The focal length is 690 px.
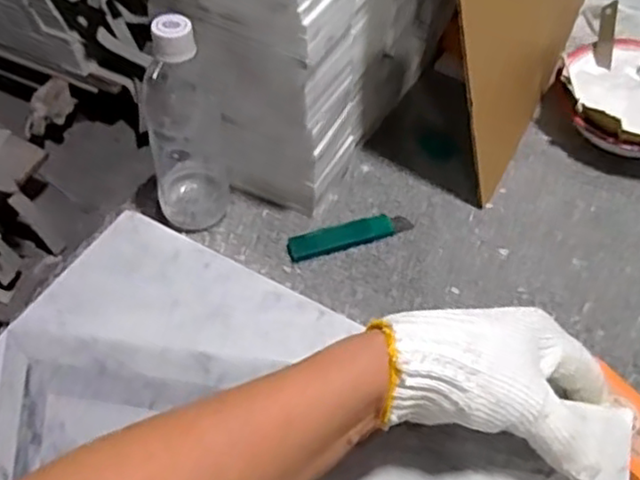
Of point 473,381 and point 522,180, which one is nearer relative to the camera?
point 473,381

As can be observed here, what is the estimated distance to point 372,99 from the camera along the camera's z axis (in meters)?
0.712

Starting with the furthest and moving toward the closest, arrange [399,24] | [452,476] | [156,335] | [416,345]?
1. [399,24]
2. [156,335]
3. [452,476]
4. [416,345]

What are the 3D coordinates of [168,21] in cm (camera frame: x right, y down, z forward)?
(-11.5, -16.6, 52.7)

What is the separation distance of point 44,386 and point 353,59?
35.9cm

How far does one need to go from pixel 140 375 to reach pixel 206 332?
147 mm

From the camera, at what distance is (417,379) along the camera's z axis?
1.052ft

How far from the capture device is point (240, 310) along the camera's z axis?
23.91 inches

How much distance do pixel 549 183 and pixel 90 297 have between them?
45.8 cm

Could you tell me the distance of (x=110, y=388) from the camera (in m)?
0.457

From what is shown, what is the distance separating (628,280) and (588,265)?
1.47 inches

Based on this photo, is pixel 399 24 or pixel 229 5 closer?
pixel 229 5

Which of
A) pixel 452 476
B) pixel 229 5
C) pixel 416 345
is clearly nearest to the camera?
pixel 416 345

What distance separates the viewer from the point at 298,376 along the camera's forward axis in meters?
0.311

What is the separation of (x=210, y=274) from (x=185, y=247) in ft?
0.126

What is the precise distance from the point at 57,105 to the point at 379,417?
165.7 cm

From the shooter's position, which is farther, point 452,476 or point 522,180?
point 522,180

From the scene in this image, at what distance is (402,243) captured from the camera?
0.655 meters

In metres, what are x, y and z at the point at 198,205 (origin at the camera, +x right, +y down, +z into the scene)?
(-0.115, -0.033, 0.664)

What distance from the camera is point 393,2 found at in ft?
2.095

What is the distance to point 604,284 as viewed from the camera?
2.035 feet

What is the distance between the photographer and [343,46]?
0.570m

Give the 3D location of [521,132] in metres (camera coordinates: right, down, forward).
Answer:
(0.218, -0.117, 0.734)
